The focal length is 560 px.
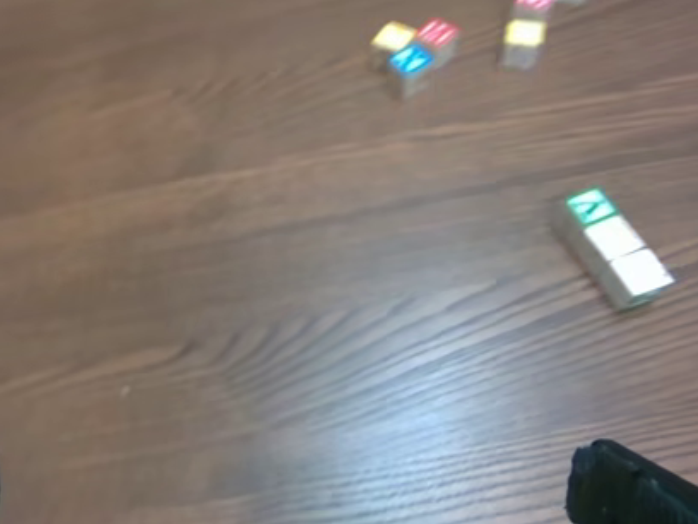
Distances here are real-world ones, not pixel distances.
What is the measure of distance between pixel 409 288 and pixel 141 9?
0.457 meters

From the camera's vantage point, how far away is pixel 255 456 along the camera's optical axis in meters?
0.388

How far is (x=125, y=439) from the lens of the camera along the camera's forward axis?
390 mm

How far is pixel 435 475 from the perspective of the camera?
38.6 centimetres

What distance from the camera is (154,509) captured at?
0.368 metres

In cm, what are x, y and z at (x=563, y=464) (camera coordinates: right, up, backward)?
(14.3, -13.7, -39.1)

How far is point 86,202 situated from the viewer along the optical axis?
49.0 cm

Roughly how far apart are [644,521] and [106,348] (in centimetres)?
41.6

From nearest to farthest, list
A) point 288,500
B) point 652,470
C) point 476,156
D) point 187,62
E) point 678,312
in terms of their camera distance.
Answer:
1. point 652,470
2. point 288,500
3. point 678,312
4. point 476,156
5. point 187,62

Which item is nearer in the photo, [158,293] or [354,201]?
[158,293]

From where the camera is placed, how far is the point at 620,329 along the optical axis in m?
0.439

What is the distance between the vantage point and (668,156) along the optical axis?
0.516m

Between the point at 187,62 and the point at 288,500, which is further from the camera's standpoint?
the point at 187,62

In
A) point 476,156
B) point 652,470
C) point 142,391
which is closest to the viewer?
point 652,470

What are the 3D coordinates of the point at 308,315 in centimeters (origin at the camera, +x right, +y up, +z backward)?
(-3.3, -4.3, -44.0)

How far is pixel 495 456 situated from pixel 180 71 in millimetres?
471

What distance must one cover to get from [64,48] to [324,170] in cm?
34.4

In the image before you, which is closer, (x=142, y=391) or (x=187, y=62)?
(x=142, y=391)

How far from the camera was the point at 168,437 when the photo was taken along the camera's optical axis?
392 mm

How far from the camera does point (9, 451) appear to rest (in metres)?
0.383

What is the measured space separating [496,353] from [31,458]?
35.4cm

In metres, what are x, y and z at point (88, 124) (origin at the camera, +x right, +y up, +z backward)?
(-0.265, 0.140, -0.537)

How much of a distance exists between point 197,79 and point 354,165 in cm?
19.8
